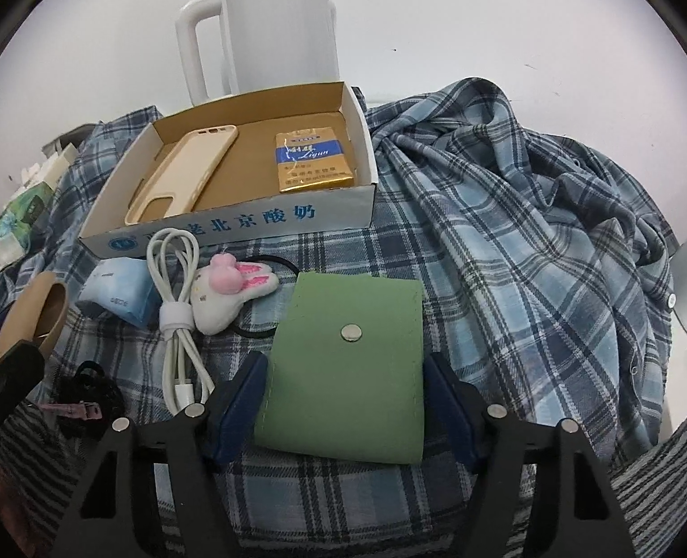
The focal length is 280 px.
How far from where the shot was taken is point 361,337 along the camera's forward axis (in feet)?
0.41

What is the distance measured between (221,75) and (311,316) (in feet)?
1.45

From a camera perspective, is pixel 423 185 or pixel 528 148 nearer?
pixel 423 185

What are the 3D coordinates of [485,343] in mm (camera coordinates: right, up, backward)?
(65, -29, -113)

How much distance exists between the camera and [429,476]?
9.0cm

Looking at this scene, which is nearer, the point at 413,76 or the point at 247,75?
the point at 247,75

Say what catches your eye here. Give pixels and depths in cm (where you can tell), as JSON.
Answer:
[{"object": "plaid shirt", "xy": [523, 254], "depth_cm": 16.2}, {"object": "black hair tie", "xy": [277, 260]}, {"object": "beige phone case", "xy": [183, 173], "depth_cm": 22.2}]

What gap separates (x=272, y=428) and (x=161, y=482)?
0.07m

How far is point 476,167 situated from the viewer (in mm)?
190

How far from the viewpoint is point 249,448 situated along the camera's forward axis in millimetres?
101

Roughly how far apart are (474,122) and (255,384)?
0.934 feet

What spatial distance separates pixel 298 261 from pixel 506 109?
0.681 ft

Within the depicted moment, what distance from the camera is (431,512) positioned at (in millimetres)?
79

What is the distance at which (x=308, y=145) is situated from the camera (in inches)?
8.17

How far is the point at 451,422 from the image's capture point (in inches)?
3.07

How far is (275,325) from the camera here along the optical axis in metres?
0.14

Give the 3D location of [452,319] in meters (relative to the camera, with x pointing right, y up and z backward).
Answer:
(0.057, -0.021, -0.135)

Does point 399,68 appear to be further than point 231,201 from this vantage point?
Yes
